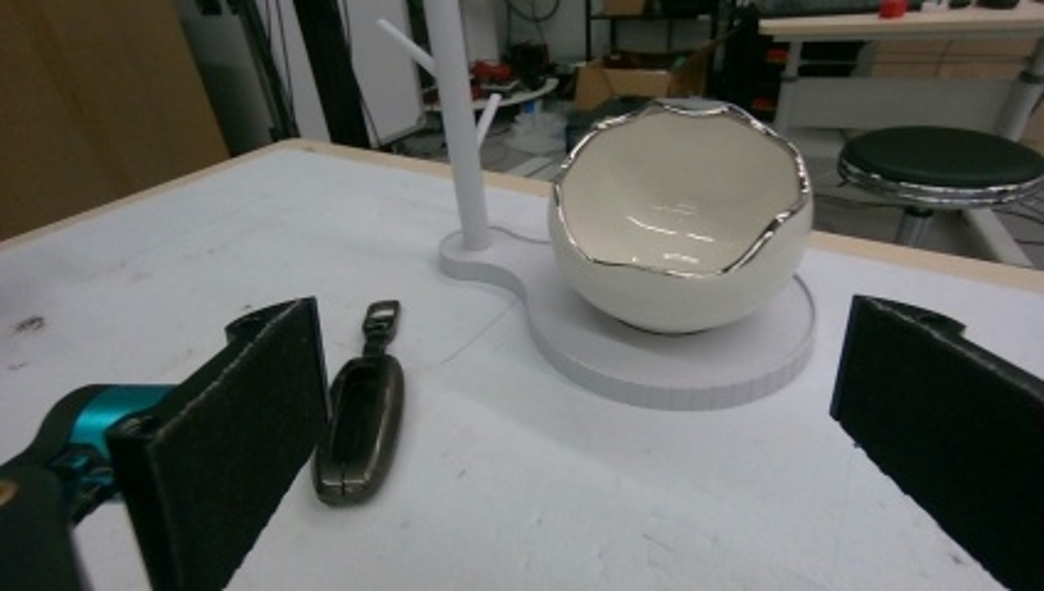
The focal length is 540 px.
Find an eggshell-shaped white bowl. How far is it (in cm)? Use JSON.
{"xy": [680, 217], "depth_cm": 33.5}
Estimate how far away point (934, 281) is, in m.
0.342
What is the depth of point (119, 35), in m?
1.557
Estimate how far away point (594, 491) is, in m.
0.232
